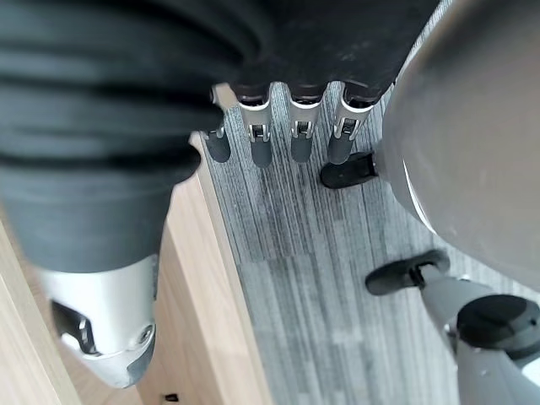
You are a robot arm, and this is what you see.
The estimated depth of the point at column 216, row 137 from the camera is 0.15 m.
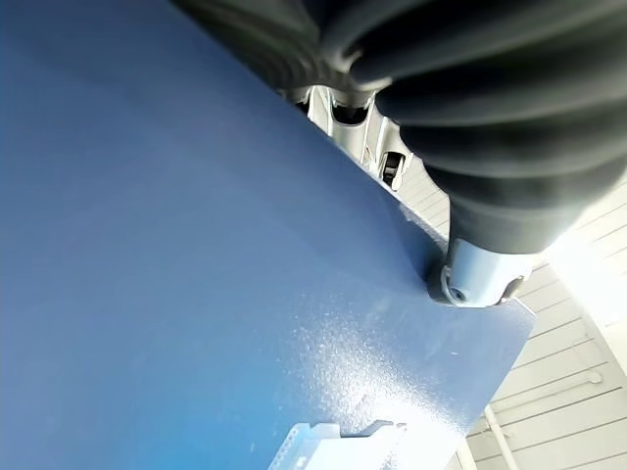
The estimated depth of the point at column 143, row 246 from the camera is 0.07 m.
